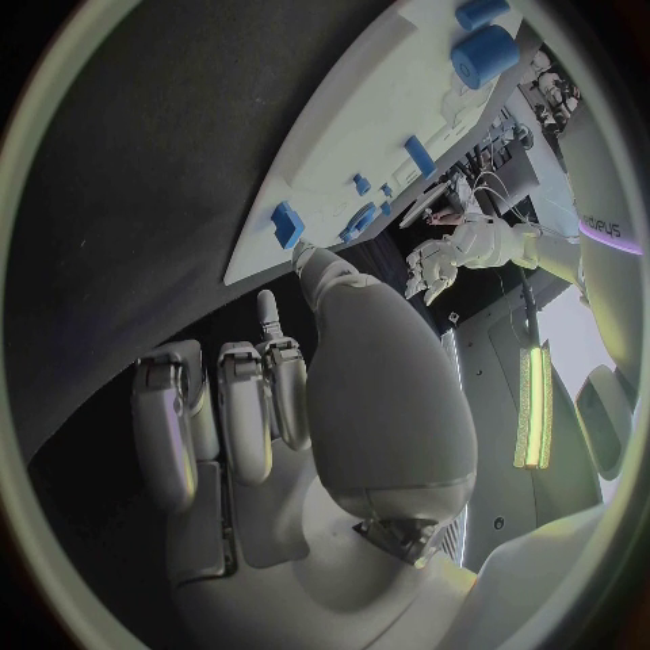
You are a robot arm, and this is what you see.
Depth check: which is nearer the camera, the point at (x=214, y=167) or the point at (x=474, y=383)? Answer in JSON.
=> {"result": "point at (x=214, y=167)"}
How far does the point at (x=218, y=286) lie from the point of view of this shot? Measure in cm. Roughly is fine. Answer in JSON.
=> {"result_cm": 18}
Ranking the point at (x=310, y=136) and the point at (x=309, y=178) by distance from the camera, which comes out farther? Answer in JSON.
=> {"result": "point at (x=309, y=178)"}
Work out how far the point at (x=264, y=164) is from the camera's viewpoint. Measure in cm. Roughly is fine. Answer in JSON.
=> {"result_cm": 10}
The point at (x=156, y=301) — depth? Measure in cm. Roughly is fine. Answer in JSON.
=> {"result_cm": 11}
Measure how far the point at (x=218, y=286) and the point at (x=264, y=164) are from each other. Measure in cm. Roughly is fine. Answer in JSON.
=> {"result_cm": 12}
